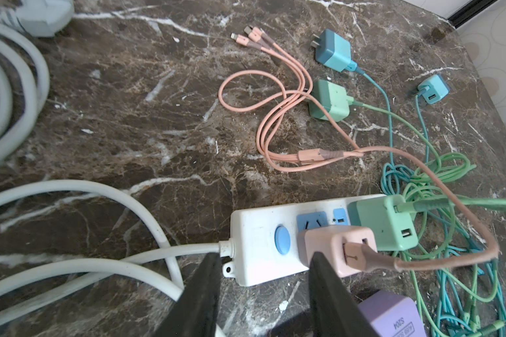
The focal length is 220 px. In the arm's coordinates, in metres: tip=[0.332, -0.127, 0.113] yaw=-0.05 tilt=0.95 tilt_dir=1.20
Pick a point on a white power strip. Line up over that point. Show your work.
White power strip: pixel (259, 226)
Going straight down, the gripper lands at: (210, 257)
Gap right in the image ≈ 0.031 m
Gap up in the image ≈ 0.022 m
Image right, in the arm's axes = (cos(yaw), sin(yaw)) = (cos(-0.05), sin(-0.05)) = (0.999, -0.050)
Image up, in the arm's axes = (-sin(yaw), cos(yaw)) = (0.050, 0.999)
Move = gap right × image right + gap up × image up = 0.031 × (0.999, -0.050) + 0.022 × (0.050, 0.999) = (0.032, 0.020) m
Goal = tip + move = (0.332, -0.127) + (0.032, 0.020) = (0.364, -0.107) m
Distance to move = √(0.032² + 0.020²) = 0.038 m
Already lined up (within 0.02 m)? 0.038 ≥ 0.02, so no
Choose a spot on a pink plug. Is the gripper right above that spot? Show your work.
Pink plug: pixel (337, 247)
Going straight down, the gripper lands at: (210, 257)
Gap right in the image ≈ 0.070 m
Gap up in the image ≈ 0.007 m
Image right, in the arm's axes = (cos(yaw), sin(yaw)) = (cos(-0.05), sin(-0.05)) = (0.999, -0.050)
Image up, in the arm's axes = (-sin(yaw), cos(yaw)) = (0.050, 0.999)
Move = gap right × image right + gap up × image up = 0.070 × (0.999, -0.050) + 0.007 × (0.050, 0.999) = (0.070, 0.003) m
Goal = tip + move = (0.332, -0.127) + (0.070, 0.003) = (0.402, -0.124) m
Distance to move = √(0.070² + 0.003²) = 0.070 m
Lined up (within 0.02 m)? 0.070 ≥ 0.02, so no
